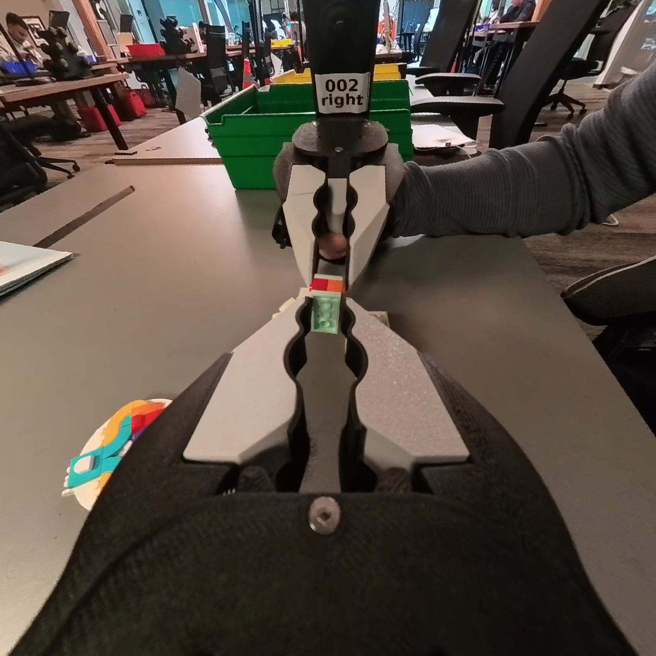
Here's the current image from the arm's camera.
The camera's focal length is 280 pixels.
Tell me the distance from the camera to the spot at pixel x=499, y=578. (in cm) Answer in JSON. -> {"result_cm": 4.3}
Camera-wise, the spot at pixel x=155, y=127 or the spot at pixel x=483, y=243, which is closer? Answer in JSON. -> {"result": "spot at pixel x=483, y=243"}
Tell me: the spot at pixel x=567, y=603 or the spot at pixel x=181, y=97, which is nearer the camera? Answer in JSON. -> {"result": "spot at pixel x=567, y=603"}
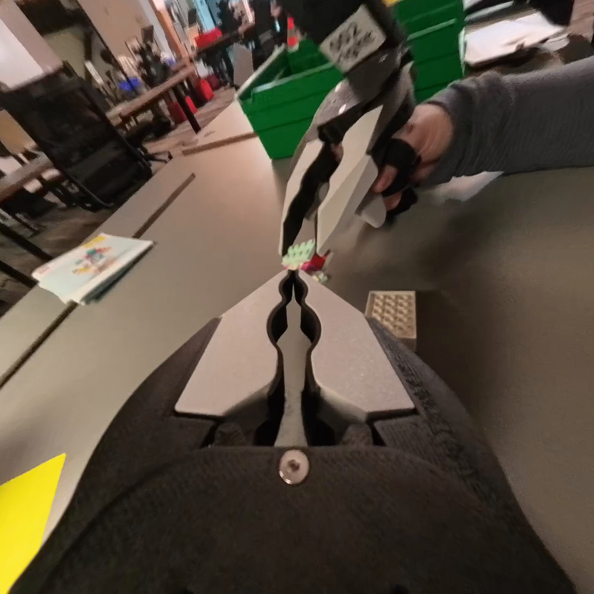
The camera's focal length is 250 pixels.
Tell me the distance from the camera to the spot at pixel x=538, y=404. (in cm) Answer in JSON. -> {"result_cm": 13.1}
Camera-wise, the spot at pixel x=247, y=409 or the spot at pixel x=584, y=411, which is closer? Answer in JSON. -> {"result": "spot at pixel x=247, y=409"}
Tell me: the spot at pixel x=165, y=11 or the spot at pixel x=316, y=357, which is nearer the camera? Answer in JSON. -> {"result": "spot at pixel x=316, y=357"}
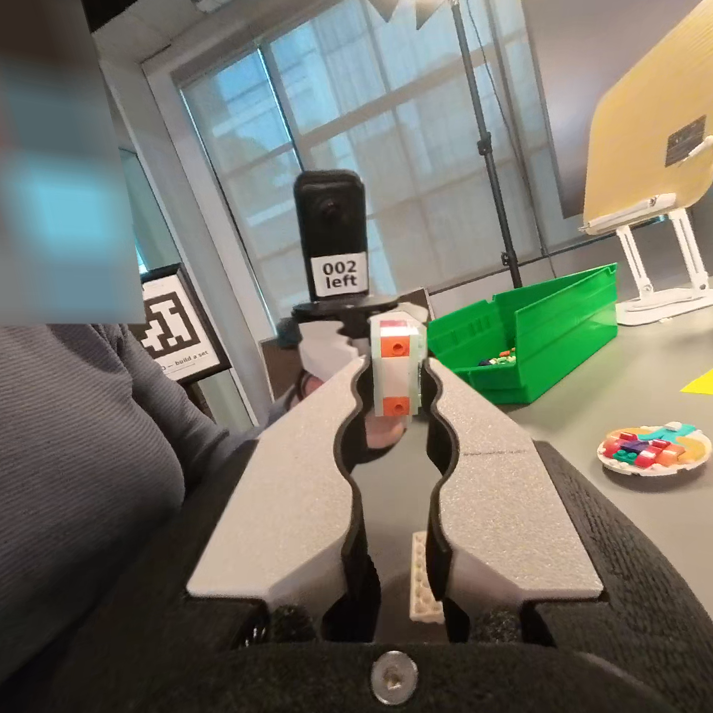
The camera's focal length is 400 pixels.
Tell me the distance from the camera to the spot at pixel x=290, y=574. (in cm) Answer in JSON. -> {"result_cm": 6.4}
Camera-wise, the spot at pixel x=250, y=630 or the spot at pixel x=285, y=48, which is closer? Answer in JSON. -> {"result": "spot at pixel x=250, y=630"}
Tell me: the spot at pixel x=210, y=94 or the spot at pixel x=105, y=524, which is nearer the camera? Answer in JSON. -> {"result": "spot at pixel x=105, y=524"}
